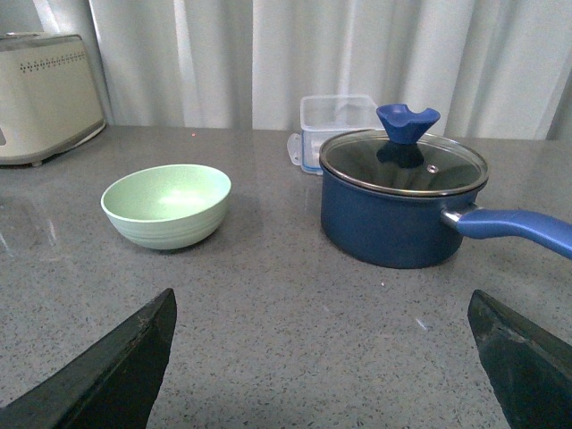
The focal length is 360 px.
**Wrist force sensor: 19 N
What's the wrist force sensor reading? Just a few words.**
19 N

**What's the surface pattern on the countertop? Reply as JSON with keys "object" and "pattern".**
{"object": "countertop", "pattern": "speckled"}

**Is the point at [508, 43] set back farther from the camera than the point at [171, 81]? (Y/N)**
N

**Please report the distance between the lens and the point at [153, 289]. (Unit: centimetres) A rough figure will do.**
34 cm or so.

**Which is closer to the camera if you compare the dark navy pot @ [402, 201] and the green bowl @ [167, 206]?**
Looks like the dark navy pot.

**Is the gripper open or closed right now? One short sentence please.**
The gripper is open.

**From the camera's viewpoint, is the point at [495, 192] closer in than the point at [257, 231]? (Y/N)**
N

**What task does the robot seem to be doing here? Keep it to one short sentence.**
It seems to be handling kitchenware on a counter, though the exact task isn't clear.

